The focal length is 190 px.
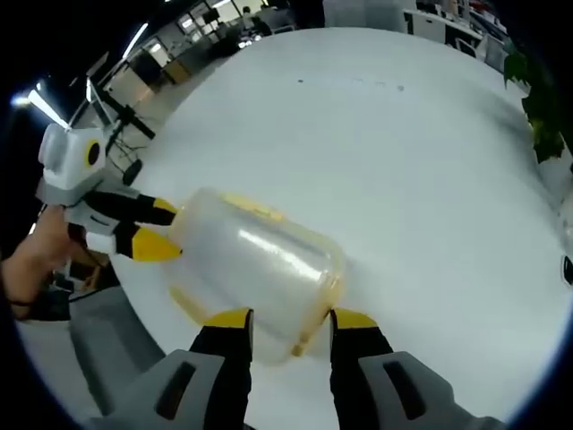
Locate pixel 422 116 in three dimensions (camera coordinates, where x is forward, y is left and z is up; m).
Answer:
(0.221, -0.220, 0.173)

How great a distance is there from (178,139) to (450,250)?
1.947 feet

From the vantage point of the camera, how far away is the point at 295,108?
30.2cm

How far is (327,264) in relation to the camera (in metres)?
0.20

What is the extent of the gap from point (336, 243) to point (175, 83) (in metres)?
5.41

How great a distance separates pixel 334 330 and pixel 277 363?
139 mm

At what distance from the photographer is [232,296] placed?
213 mm

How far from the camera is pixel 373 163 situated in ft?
0.72

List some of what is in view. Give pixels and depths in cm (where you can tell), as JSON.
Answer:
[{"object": "plant", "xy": [541, 107]}, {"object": "container", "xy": [254, 260], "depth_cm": 22.1}]

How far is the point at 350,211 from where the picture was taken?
0.21m

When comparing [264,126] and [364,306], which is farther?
[264,126]

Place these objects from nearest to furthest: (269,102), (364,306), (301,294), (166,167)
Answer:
(364,306) → (301,294) → (269,102) → (166,167)

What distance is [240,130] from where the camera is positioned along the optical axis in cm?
32.3

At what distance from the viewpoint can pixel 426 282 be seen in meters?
0.15

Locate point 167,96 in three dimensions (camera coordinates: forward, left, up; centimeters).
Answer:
(294.0, 275.9, 281.4)

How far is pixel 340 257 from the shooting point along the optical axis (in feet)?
0.64

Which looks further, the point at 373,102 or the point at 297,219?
the point at 373,102

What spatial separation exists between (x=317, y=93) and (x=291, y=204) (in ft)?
0.79
